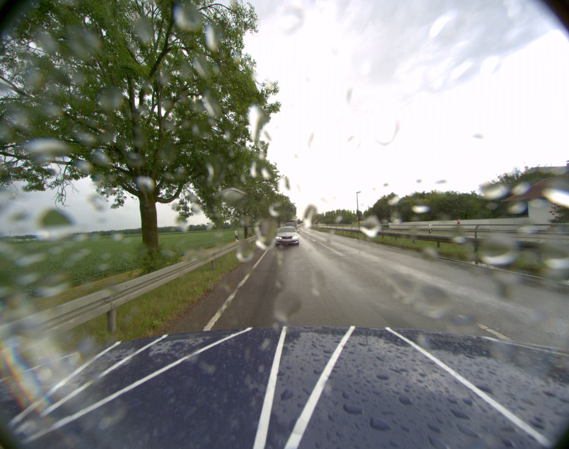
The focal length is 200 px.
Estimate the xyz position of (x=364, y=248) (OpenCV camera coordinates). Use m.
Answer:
(4.98, 1.35, 12.56)

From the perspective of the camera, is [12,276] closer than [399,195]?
Yes

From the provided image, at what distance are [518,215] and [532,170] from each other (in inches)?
234

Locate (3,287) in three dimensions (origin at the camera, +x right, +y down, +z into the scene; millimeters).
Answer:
(-15158, 3242, 10723)

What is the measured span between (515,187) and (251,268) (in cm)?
3063

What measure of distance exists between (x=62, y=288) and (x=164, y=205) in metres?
7.06

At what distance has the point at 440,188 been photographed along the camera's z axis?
28675 mm

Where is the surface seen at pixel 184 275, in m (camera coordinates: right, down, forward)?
(-2.38, 1.15, 4.71)

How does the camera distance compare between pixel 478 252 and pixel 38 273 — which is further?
pixel 38 273

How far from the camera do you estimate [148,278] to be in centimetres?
779

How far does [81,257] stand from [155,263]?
95.8 feet

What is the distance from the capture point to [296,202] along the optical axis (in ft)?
229

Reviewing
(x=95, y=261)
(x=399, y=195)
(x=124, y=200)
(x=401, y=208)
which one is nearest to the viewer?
(x=124, y=200)

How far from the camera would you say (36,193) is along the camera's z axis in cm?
931

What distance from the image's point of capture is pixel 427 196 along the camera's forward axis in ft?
96.8

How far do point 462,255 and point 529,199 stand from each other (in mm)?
17016

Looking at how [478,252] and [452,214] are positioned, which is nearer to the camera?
[478,252]

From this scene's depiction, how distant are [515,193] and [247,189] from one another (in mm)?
29080

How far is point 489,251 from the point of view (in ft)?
24.1

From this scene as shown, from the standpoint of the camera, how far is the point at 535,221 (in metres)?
17.4

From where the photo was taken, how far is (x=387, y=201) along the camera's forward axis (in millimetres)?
40426

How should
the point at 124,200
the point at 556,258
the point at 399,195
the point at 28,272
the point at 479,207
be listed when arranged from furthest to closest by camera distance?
the point at 399,195 > the point at 479,207 > the point at 28,272 > the point at 124,200 > the point at 556,258

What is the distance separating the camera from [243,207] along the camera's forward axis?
23.3 meters
